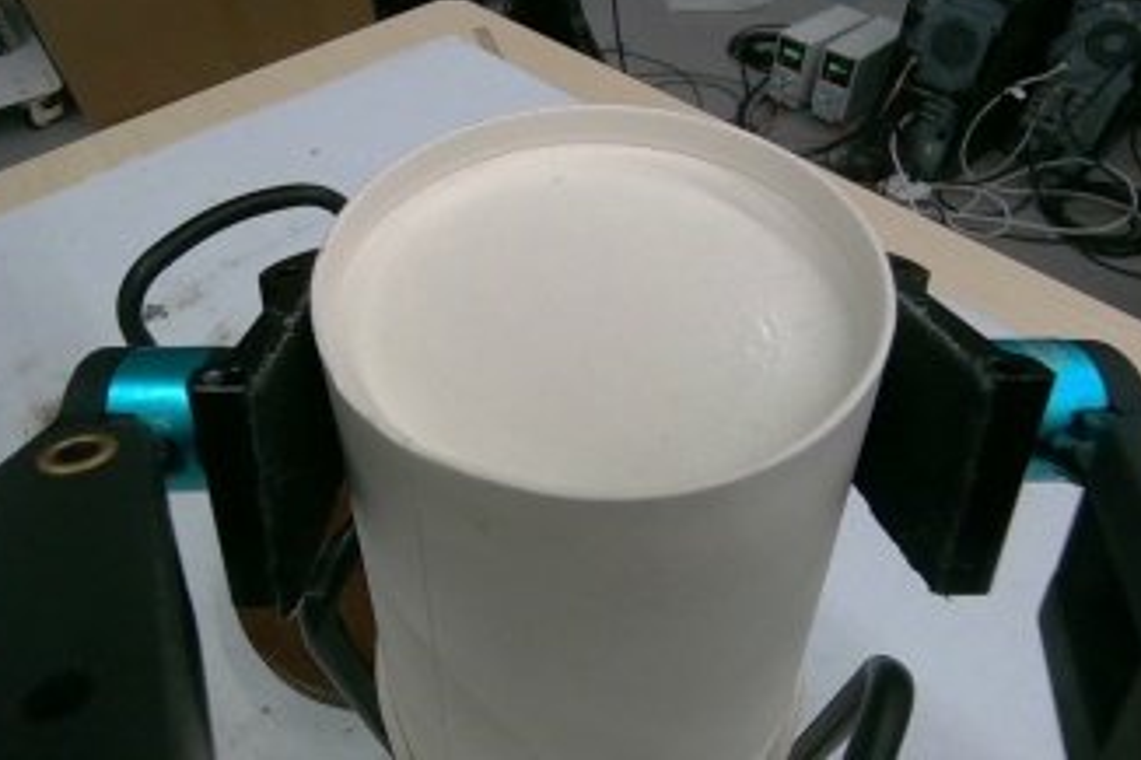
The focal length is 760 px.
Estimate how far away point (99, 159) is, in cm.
48.4
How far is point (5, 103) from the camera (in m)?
1.650
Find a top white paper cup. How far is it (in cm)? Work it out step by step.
Position in the image: (596, 429)
Opposite edges: (341, 432), (862, 432)
Span in the image = 862 - 341 = 521 px
Real span ≈ 5.4 cm
Distance = focal length × real span / span in the image = 760 × 5.4 / 521 = 7.9 cm
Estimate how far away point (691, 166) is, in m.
0.106
